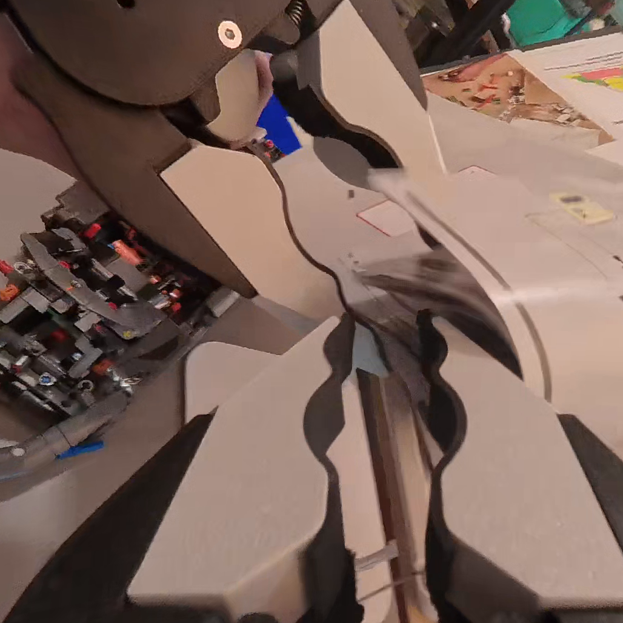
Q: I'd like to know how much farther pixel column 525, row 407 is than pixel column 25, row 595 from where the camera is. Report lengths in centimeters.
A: roughly 2.3cm
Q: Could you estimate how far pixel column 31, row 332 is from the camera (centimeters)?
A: roughly 32.5cm
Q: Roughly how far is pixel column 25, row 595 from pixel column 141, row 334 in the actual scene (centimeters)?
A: roughly 25.8cm
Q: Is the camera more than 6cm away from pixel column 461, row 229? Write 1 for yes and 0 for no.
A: 1
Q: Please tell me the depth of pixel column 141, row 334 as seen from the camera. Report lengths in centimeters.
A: roughly 31.6cm
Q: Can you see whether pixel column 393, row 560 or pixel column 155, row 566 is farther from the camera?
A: pixel column 393, row 560
